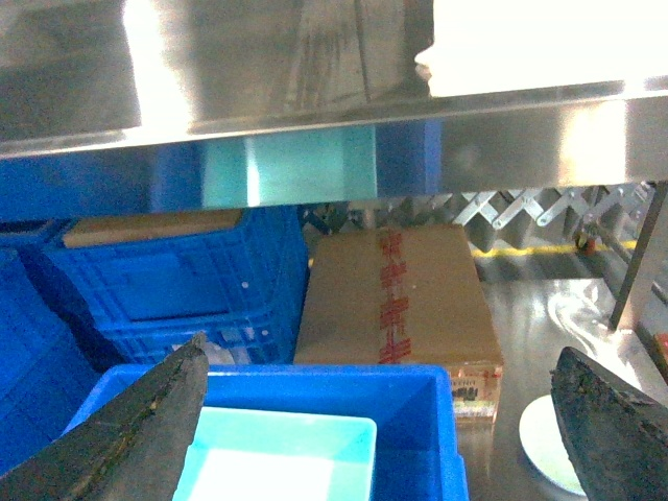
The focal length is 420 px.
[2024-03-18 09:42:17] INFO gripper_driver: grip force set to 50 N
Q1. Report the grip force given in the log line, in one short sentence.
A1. The grip force was set to 50 N.

Q2. How far from the camera would you say point (414, 387) is? A rough figure will do.
A2. 0.52 meters

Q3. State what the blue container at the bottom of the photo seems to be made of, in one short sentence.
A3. It seems to be made of plastic.

Q4. With point (117, 450) as zero, what's the depth of the point at (283, 459)? A rough figure will do.
A4. 0.55 meters

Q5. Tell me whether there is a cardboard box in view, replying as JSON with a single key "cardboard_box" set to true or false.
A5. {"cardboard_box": true}

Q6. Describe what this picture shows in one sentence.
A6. A view between two dark gripper fingers shows blue plastic bins, a taped cardboard box and shiny metal surfaces.

Q7. Relative to the camera, is point (627, 288) farther off than point (241, 280)? Yes or no?
A7. Yes

Q8. Compare the depth of point (193, 394) and point (21, 416). Which is farther?
A8. Point (21, 416)

